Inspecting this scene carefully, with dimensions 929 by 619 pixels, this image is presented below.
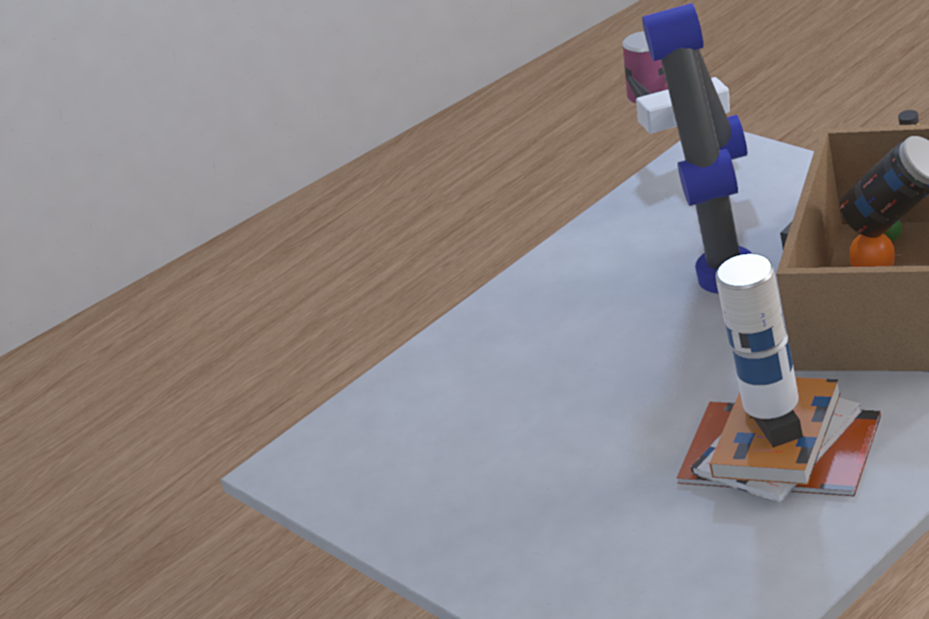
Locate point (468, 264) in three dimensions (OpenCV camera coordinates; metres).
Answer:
(0.011, -0.112, 4.869)

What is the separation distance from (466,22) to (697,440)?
3001 millimetres

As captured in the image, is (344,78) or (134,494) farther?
(344,78)

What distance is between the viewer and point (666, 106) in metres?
3.21

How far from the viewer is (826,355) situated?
9.023 ft

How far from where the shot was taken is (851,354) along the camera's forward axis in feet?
8.98

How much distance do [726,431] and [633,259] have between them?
54.8 cm

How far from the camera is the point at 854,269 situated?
2.66 metres

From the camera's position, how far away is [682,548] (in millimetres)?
2539

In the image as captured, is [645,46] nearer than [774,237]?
No

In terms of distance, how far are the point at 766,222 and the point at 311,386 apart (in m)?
1.73

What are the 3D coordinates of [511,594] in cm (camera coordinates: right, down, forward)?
(6.1, 37.1, 254.5)

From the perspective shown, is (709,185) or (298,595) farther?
(298,595)

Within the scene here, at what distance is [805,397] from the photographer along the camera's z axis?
265.5 cm

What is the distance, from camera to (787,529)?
2.52m

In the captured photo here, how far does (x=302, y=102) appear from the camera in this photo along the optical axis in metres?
5.29

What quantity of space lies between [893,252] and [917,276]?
0.883ft
